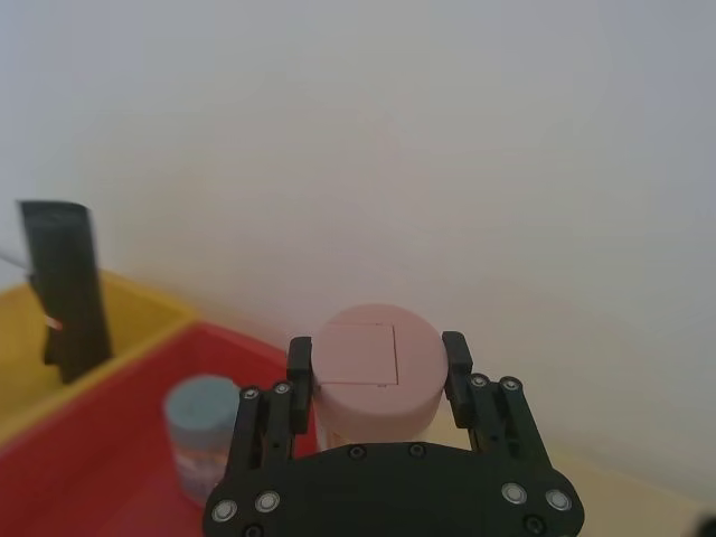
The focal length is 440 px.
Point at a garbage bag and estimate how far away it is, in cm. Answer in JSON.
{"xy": [67, 285], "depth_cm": 34.8}
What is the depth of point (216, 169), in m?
0.376
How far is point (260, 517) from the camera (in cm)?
9.8
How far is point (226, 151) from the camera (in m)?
0.363
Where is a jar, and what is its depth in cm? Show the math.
Location: (375, 382)
Opposite edges: (315, 380), (446, 366)
Span in pixels = sqrt((446 - 315)^2 + (380 - 366)^2) = 132 px
True span: about 4.7 cm
Distance from the camera = focal length * true span / span in pixels = 440 * 4.7 / 132 = 15.7 cm
